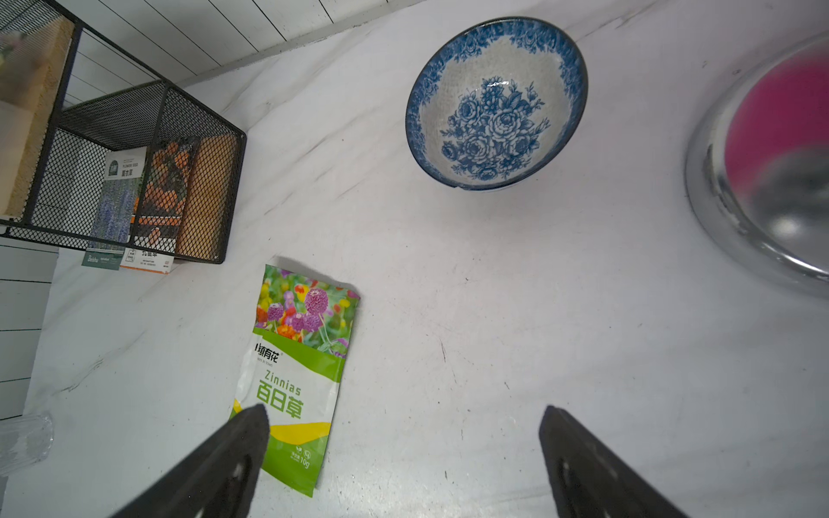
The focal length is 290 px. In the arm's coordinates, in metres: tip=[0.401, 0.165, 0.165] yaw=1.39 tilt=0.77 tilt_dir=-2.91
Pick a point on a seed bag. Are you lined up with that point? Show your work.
Seed bag: pixel (298, 348)
Where the gripper would land if lowered straight down: (475, 371)
Offset right in the image ≈ -0.172 m
Offset up in the image ≈ 0.011 m
Image right, in the arm's axes = (cos(yaw), sin(yaw)) = (cos(1.39), sin(1.39)) = (0.180, 0.984)
Image up, in the arm's axes = (-sin(yaw), cos(yaw)) = (-0.984, 0.180)
Move = offset right × image right + offset up × image up = -0.172 × (0.180, 0.984) + 0.011 × (-0.984, 0.180) = (-0.042, -0.167) m
Goal = tip + move = (0.401, 0.165) + (-0.042, -0.167) = (0.359, -0.002) m
Length of the move = √((-0.042)² + (-0.167)²) = 0.172 m
Lined up (within 0.02 m)? 0.172 ≥ 0.02, so no
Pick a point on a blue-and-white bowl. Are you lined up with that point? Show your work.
Blue-and-white bowl: pixel (499, 90)
Where the gripper would land if lowered straight down: (475, 371)
Offset right in the image ≈ 0.032 m
Offset up in the image ≈ 0.207 m
Image right, in the arm's axes = (cos(yaw), sin(yaw)) = (cos(1.39), sin(1.39)) = (0.180, 0.984)
Image up, in the arm's axes = (-sin(yaw), cos(yaw)) = (-0.984, 0.180)
Move = offset right × image right + offset up × image up = 0.032 × (0.180, 0.984) + 0.207 × (-0.984, 0.180) = (-0.198, 0.069) m
Goal = tip + move = (0.401, 0.165) + (-0.198, 0.069) = (0.203, 0.234) m
Length of the move = √((-0.198)² + 0.069²) = 0.210 m
Lined up (within 0.02 m)? 0.210 ≥ 0.02, so no
